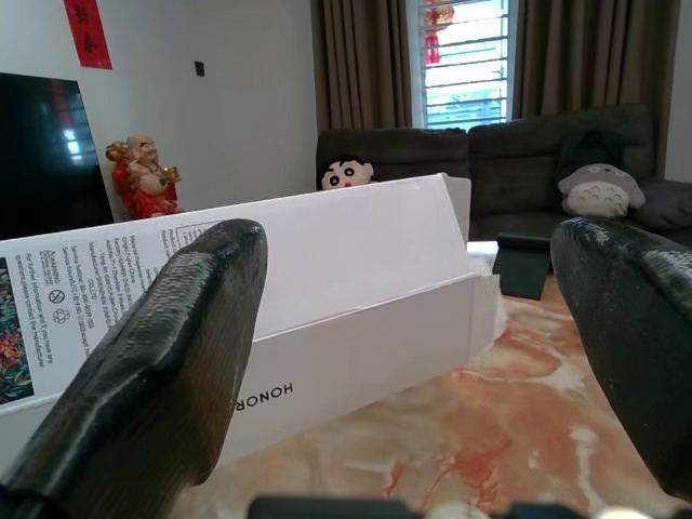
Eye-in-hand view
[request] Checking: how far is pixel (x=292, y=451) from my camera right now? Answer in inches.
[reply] Roughly 11.9 inches.
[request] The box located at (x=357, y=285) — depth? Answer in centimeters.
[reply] Roughly 21.6 centimeters.
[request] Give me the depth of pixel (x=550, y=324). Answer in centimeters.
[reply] Roughly 44.3 centimeters.
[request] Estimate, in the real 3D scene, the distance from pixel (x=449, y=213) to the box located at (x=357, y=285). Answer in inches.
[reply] Roughly 2.8 inches.
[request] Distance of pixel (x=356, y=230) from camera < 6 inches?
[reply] No.
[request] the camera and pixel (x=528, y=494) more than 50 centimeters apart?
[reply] No.
